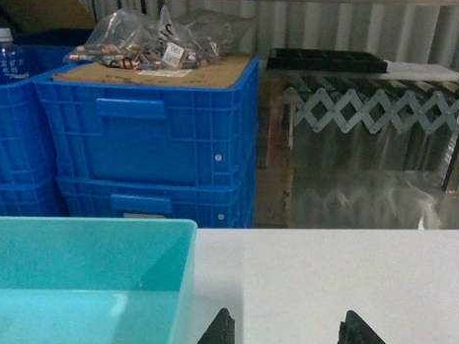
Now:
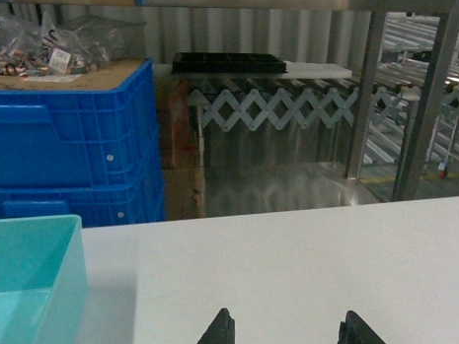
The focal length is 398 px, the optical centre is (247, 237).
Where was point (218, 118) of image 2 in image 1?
[310, 118]
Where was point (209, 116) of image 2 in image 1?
[301, 115]
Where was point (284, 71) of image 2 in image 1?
[385, 71]
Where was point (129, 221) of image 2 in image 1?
[229, 224]
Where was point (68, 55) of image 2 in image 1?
[181, 50]
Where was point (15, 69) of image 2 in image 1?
[131, 63]
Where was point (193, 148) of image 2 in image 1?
[286, 148]
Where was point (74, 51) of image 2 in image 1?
[187, 46]
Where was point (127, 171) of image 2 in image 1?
[233, 172]
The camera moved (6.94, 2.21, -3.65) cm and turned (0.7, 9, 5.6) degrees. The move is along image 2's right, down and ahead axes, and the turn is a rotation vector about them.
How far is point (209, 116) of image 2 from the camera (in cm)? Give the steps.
Same point in image 1: (301, 115)
Lens distortion: small
Without the rotation = (301, 115) rotated by (-0.7, -9, -5.6) degrees = (226, 119)
Shift in x = 226 - 209 = 17 px
Pixels from centre = 226 - 247 = -21 px
Depth = (focal length * move right - pixels from centre * move ahead) / shift = (398 * 6.94 - (-21) * (-3.65)) / 17 = (2762.12 - 76.65) / 17 = 2685.47 / 17 = 158.0 cm
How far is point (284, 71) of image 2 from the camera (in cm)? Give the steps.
Same point in image 1: (385, 71)
Lens distortion: small
Without the rotation = (385, 71) rotated by (-0.7, -9, -5.6) degrees = (302, 74)
Shift in x = 302 - 284 = 18 px
Pixels from centre = 302 - 247 = 55 px
Depth = (focal length * move right - pixels from centre * move ahead) / shift = (398 * 6.94 - 55 * (-3.65)) / 18 = (2762.12 - (-200.75)) / 18 = 2962.87 / 18 = 164.6 cm
